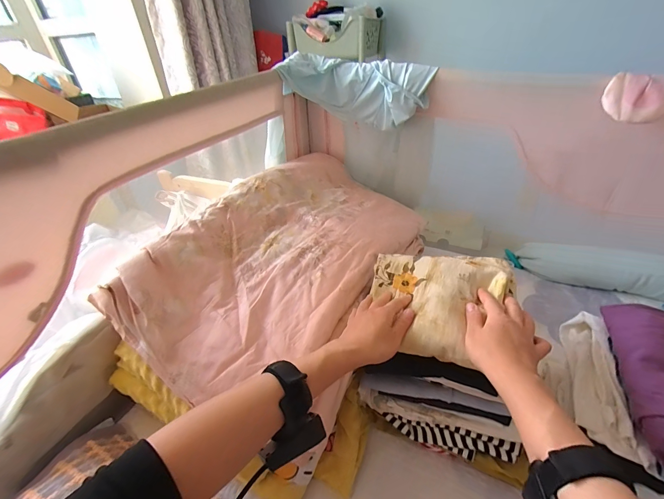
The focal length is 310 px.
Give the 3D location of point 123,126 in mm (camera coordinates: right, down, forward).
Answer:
(-344, -202, 517)

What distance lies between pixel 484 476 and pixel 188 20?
61.53 inches

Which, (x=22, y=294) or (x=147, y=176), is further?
(x=147, y=176)

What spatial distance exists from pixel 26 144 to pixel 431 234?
1449mm

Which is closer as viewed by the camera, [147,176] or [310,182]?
[310,182]

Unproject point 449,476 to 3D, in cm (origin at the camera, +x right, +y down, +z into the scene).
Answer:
(19.8, 38.0, 52.6)

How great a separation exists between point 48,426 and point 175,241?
36.1cm

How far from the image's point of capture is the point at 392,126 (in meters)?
0.843

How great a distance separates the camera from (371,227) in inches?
28.46

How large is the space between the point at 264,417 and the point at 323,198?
1.984 ft

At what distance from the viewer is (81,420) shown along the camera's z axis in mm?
568

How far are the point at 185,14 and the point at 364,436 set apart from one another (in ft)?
4.711

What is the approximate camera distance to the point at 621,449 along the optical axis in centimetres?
41.7

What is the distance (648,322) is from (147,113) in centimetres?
85.8

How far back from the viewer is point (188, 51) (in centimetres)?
117.1

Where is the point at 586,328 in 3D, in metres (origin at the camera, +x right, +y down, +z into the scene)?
(0.454, 0.141, 0.560)

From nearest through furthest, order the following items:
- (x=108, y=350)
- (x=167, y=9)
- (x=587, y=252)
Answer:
(x=108, y=350)
(x=587, y=252)
(x=167, y=9)

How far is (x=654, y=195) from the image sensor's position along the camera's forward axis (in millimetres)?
691

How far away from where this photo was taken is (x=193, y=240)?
0.626 metres

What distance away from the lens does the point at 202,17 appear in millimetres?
1169

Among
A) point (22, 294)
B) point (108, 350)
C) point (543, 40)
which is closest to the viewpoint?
point (22, 294)

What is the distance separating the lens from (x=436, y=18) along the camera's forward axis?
142.3 centimetres

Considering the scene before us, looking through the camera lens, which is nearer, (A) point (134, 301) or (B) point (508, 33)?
(A) point (134, 301)
